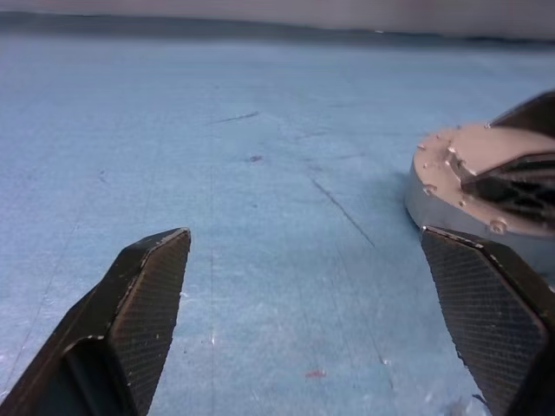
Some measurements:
What is the distance between the camera and the motor housing? A rough figure will do. Answer "null" if you can't see it. 175 mm
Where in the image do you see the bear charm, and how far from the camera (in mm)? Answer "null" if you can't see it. null
